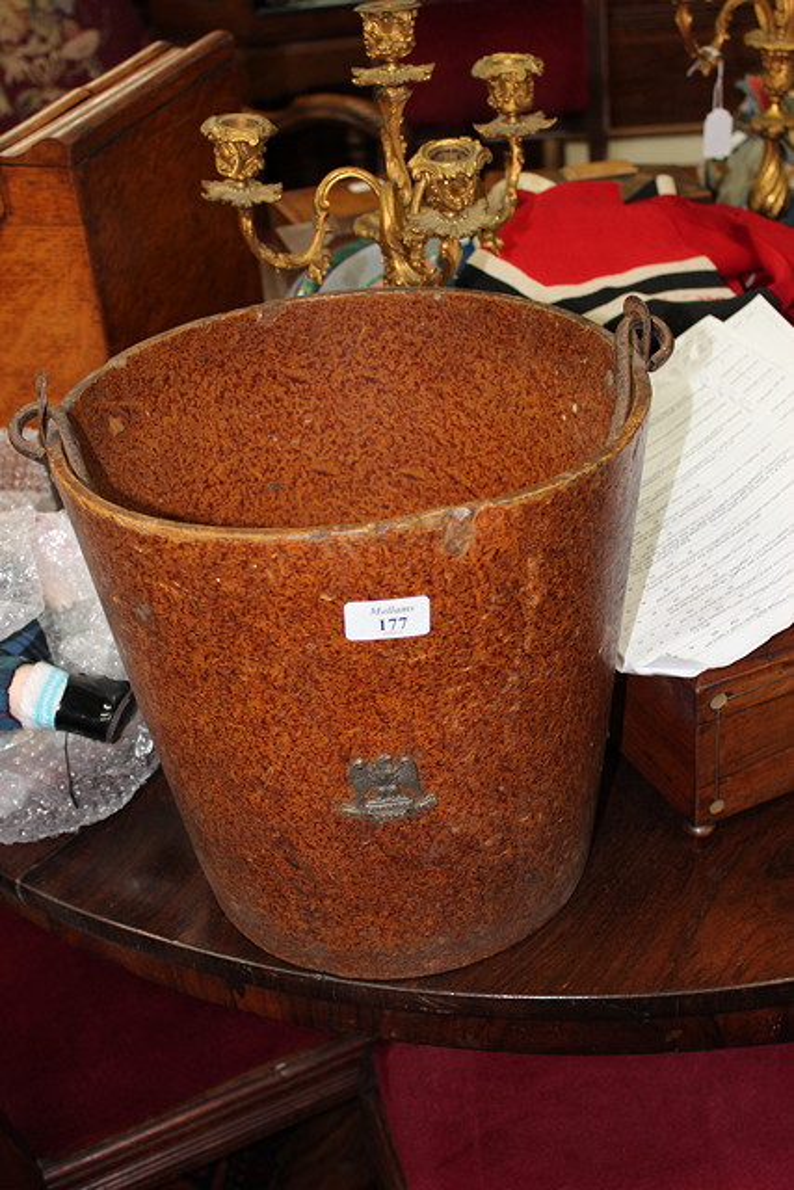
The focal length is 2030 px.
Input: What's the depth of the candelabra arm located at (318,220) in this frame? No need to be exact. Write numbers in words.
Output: One hundred twenty-one centimetres
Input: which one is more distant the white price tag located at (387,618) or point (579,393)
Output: Point (579,393)
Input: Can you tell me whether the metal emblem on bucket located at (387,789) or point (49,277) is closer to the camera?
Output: The metal emblem on bucket located at (387,789)
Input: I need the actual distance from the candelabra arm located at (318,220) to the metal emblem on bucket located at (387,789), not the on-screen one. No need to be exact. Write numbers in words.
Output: Forty centimetres
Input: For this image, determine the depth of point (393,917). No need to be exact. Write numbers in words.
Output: One hundred four centimetres
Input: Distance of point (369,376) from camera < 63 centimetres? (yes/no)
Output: No
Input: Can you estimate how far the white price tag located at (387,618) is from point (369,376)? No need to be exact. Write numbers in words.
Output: Thirty centimetres
